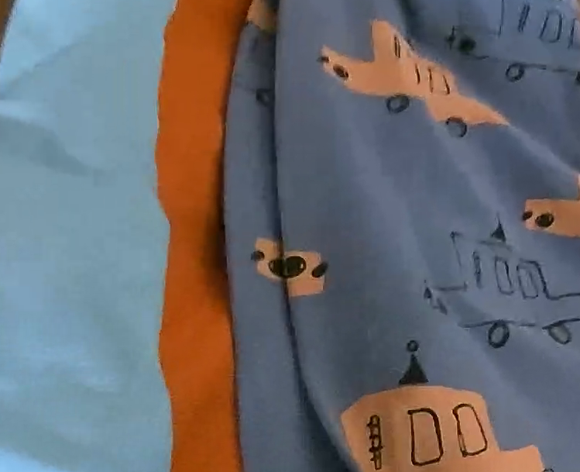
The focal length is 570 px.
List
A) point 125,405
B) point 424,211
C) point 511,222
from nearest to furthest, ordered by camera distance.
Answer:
1. point 125,405
2. point 424,211
3. point 511,222

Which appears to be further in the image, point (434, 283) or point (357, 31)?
point (357, 31)

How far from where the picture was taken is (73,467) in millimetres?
117

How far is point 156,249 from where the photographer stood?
162 millimetres

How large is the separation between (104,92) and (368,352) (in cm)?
12.1

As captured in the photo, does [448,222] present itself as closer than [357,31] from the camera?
Yes

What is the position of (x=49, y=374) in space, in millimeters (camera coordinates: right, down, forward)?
(-57, 30, 125)

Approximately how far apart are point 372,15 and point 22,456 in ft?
0.754

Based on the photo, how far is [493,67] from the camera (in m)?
0.268

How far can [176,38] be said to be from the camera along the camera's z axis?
21.2cm

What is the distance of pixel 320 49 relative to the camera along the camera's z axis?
0.234 m

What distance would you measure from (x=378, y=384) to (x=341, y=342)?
1.8cm

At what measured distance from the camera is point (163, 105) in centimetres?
19.4

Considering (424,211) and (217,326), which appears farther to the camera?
(424,211)

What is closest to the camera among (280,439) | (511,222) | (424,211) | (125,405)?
(125,405)

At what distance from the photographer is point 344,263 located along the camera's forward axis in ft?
0.620

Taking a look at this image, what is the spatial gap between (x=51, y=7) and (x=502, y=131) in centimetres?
20.1

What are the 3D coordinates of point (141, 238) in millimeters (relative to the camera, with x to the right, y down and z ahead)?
(-42, 0, 161)

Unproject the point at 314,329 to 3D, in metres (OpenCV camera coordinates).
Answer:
(0.007, 0.029, 0.179)

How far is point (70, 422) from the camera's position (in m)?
0.122

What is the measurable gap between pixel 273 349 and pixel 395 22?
0.172 m

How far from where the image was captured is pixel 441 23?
0.264 m

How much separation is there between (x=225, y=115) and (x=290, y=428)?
0.114 meters
